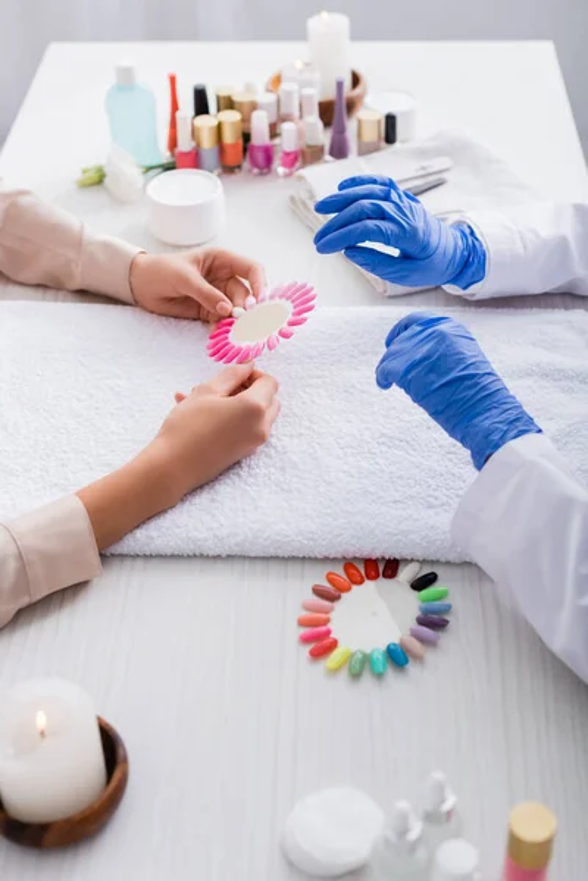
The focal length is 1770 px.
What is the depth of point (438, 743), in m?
1.40
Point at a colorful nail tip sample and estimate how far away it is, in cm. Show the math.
Location: (256, 347)
Edge pixels: (210, 357), (315, 292)
Span in pixels = √((315 - 210)² + (357 - 292)²) = 123 px
Physical span ≈ 11.7 cm
Distance = focal length · physical span / span in pixels = 1770 · 11.7 / 123 = 168.4 cm
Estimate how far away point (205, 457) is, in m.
1.56
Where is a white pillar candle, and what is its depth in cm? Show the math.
Location: (330, 50)
Edge pixels: (327, 12), (334, 96)
Span in pixels = √((334 - 327)² + (96 - 12)²) = 84 px
Physical span ≈ 9.7 cm
Distance = focal length · physical span / span in pixels = 1770 · 9.7 / 84 = 204.4 cm
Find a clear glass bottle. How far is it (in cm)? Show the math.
Location: (133, 116)
Edge pixels: (119, 65), (146, 165)
Span in pixels = √((146 - 119)² + (165 - 65)²) = 104 px
Physical span ≈ 11.5 cm
Distance = focal length · physical span / span in pixels = 1770 · 11.5 / 104 = 195.7 cm
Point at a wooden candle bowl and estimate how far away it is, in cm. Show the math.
Location: (330, 103)
Edge pixels: (266, 88), (362, 99)
Span in pixels = √((362 - 266)² + (99 - 88)²) = 97 px
Physical span ≈ 11.1 cm
Distance = focal length · physical span / span in pixels = 1770 · 11.1 / 97 = 202.5 cm
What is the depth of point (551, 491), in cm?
145.8
